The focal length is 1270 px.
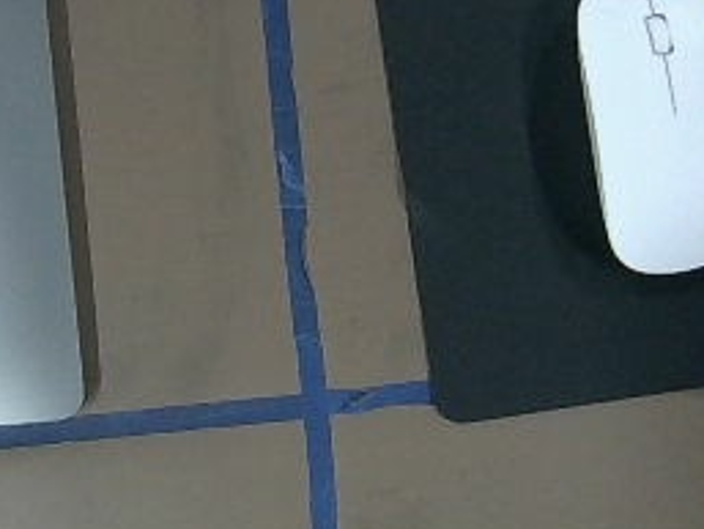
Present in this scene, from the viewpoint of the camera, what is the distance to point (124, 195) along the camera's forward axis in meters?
0.48

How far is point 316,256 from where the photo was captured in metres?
0.48

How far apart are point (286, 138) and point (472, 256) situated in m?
0.08

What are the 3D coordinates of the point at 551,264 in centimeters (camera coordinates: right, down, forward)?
(7.5, 0.1, 49.5)

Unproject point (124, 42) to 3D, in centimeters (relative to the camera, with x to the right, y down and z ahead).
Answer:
(-8.5, -8.2, 47.8)

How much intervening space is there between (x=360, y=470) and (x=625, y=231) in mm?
131

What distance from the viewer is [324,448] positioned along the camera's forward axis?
0.48 m

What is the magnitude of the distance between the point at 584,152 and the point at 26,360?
0.22 meters

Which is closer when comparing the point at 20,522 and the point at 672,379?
the point at 20,522

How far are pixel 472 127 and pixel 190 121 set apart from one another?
0.348 feet

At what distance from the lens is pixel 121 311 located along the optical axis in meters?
0.47

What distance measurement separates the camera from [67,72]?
474 millimetres

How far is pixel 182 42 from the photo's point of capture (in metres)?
0.48

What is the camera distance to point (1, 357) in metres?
0.46

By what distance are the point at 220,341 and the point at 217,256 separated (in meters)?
0.03

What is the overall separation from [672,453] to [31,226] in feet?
0.85

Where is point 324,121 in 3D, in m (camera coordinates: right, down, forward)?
(-0.011, -0.053, 0.487)

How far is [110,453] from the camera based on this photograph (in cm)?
47.2

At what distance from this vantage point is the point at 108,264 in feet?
1.55
